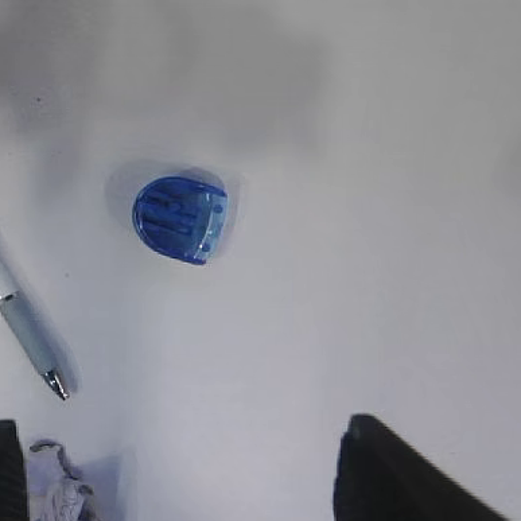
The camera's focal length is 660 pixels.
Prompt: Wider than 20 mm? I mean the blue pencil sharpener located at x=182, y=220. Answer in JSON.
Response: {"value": true}

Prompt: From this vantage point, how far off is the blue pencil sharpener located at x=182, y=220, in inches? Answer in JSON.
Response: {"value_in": 11.7}

